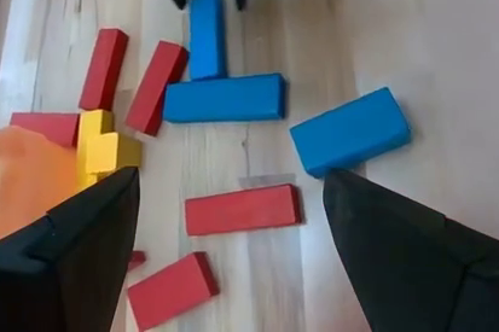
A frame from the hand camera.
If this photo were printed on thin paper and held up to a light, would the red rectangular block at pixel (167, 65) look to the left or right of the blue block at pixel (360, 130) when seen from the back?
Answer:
right
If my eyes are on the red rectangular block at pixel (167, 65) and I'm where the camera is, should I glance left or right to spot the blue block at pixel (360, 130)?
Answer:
right
